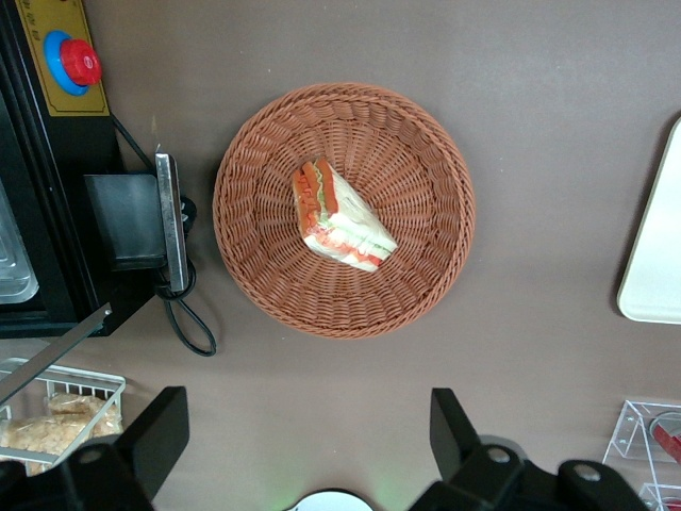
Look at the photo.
[request] If the red stop button @ x=72, y=61 tows the sandwich behind it, which way is the pair heading in the image, right or left?
[reply] Left.
[request] To approach the sandwich from the side facing the red stop button @ x=72, y=61, do I come in from the left or right, in the camera view?
[reply] Left.
